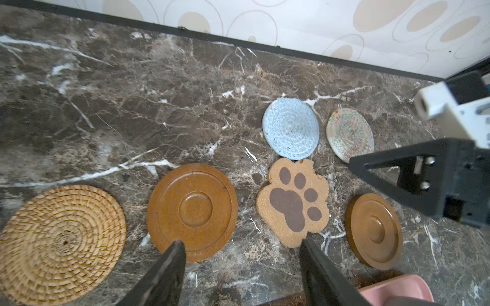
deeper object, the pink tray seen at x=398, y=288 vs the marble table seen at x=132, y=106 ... pink tray
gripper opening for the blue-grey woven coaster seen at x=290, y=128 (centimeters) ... 10.5
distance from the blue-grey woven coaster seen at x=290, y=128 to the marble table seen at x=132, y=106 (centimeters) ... 23.8
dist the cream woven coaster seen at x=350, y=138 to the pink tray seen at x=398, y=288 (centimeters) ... 23.7
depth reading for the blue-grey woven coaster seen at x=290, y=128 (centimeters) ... 29.1
